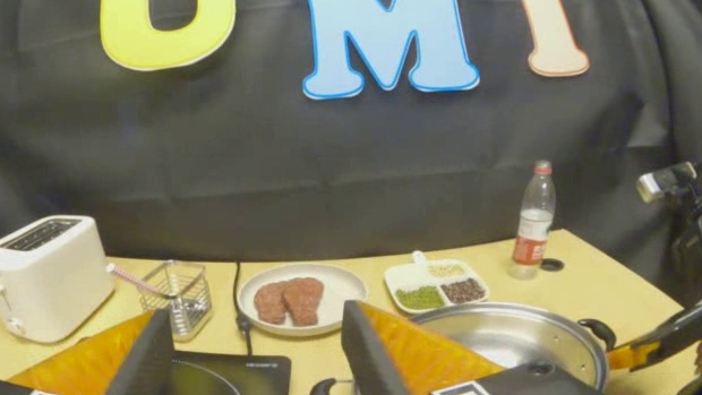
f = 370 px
Q: More than 710 millimetres between the camera and pixel (225,360)?
A: no
Q: For this image, determine the depth of pixel (364,40). I need it in mm. Digits only.
A: 665
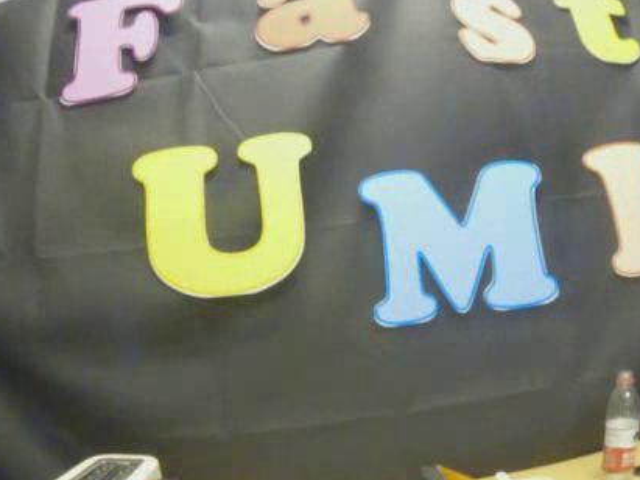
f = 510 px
Q: More than 400 millimetres between the camera and pixel (66,181)?
A: yes
Q: For this image, determine the depth of pixel (517,175). I need it in mm. Digits only.
A: 982
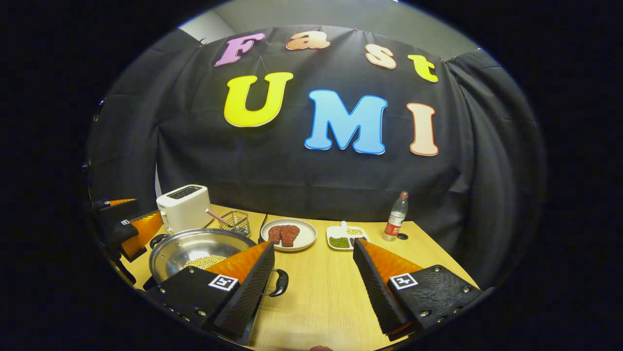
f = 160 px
Q: More than 300 millimetres between the camera and pixel (323,208)?
A: yes
Q: For this image, determine the depth of pixel (431,244). I need it in mm. Digits only.
A: 459
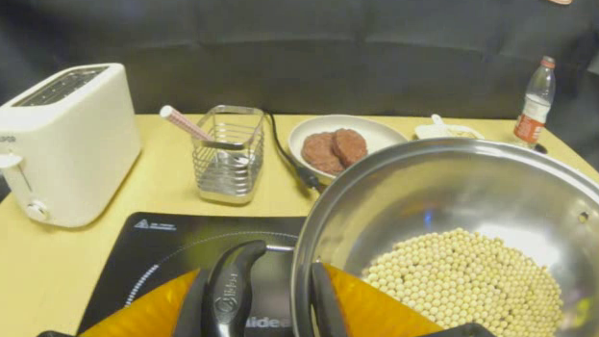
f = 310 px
Q: More than 300 millimetres between the camera and pixel (209,324)?
A: no
Q: For this image, determine the depth of pixel (215,226). I need it in mm. Digits only.
A: 344
